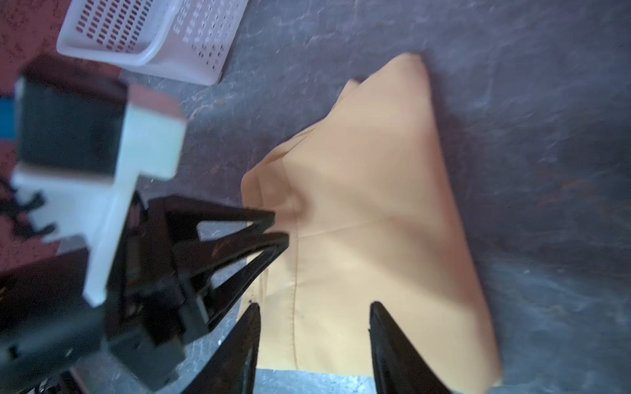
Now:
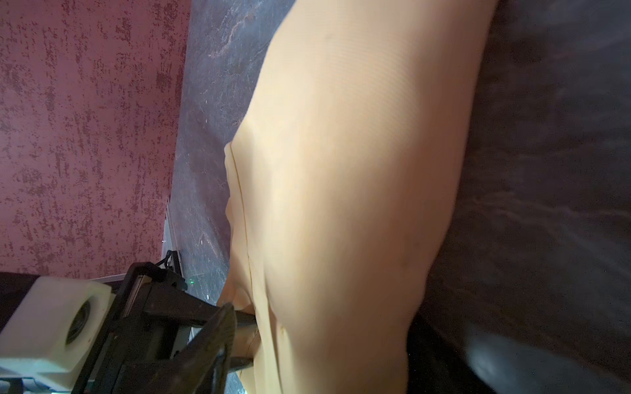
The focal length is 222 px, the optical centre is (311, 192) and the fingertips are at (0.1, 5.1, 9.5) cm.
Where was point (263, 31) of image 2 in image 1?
[236, 111]
